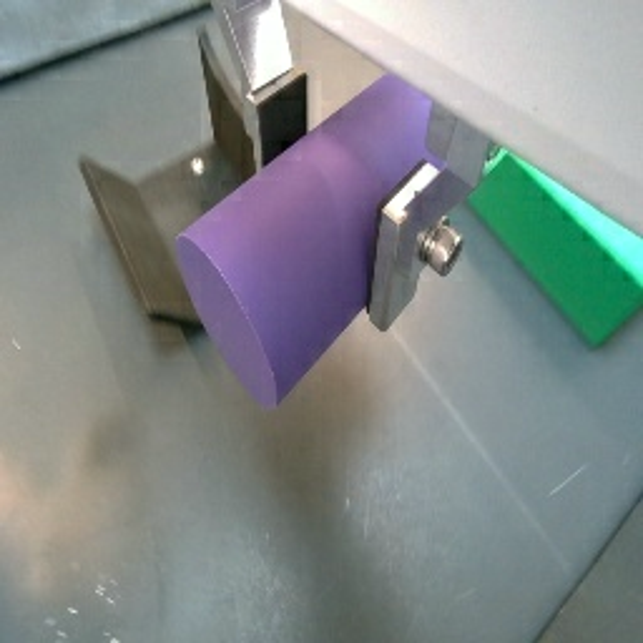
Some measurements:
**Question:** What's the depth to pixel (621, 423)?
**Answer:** Relative to the camera, pixel (621, 423) sits at a depth of 23.1 centimeters.

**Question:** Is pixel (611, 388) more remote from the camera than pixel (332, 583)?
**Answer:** yes

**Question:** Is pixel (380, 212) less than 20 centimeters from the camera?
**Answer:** yes

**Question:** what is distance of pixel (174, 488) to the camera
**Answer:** Pixel (174, 488) is at a depth of 21.0 centimeters.

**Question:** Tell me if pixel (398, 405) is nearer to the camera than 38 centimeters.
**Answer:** yes

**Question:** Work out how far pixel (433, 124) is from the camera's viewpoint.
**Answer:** The camera depth at pixel (433, 124) is 10.8 centimeters.

